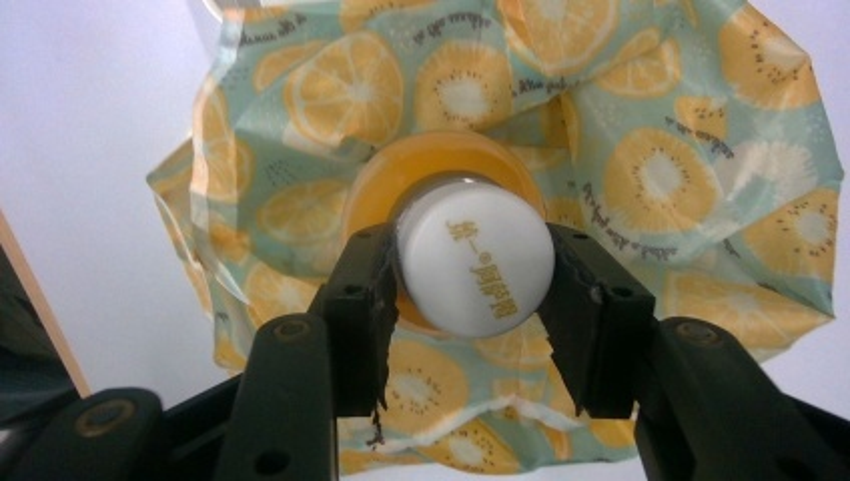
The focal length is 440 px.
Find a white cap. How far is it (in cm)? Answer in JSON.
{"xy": [476, 253], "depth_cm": 8.8}
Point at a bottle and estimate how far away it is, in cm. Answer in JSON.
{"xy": [436, 205], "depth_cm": 8.8}
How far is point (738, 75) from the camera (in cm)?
17.7
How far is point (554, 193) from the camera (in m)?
0.23
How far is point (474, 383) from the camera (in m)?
0.18
